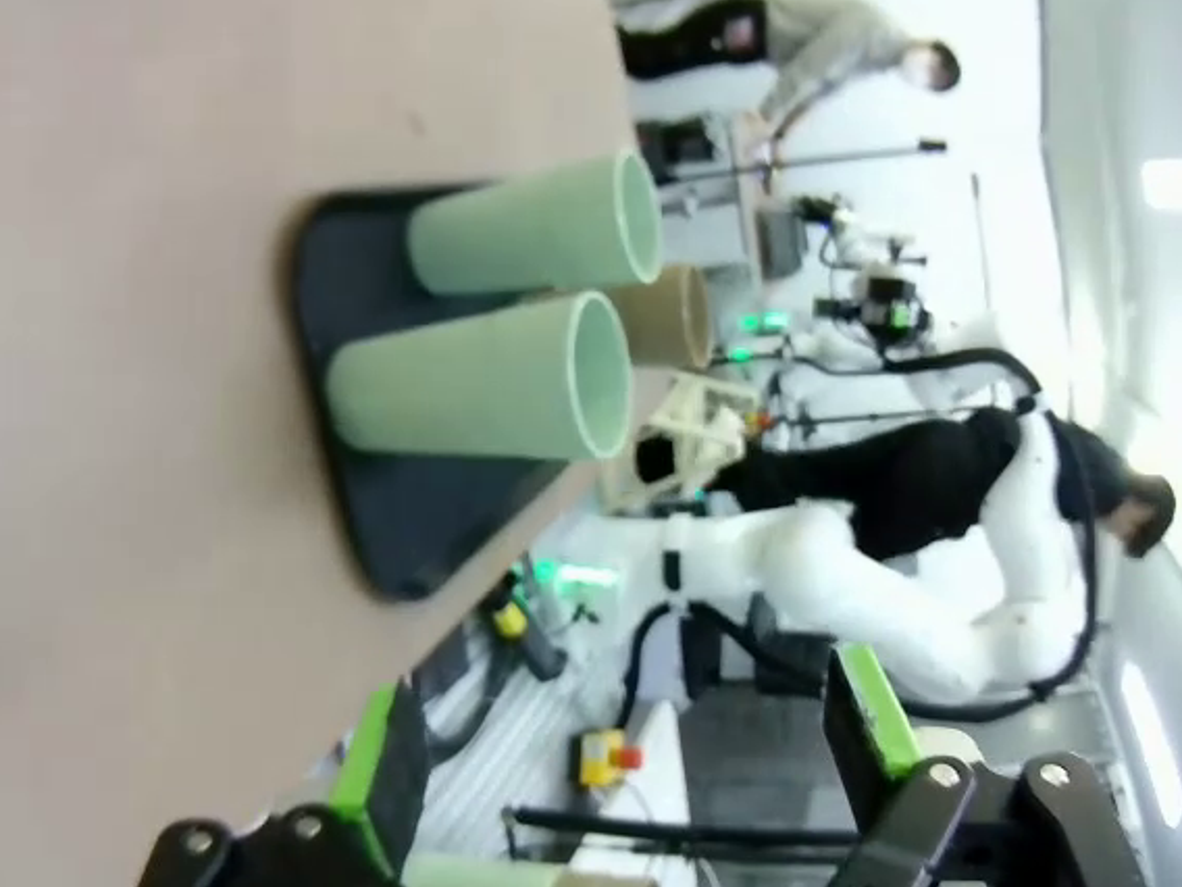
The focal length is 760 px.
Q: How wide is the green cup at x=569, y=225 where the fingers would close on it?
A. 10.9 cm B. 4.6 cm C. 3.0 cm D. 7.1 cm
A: D.
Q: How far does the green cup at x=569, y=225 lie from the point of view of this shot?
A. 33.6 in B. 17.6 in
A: B.
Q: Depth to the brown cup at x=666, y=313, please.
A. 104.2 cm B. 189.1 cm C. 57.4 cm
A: C.
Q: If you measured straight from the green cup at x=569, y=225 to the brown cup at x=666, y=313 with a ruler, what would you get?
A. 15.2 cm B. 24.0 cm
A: A.
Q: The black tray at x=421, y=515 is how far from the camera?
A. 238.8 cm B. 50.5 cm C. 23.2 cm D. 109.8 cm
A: B.
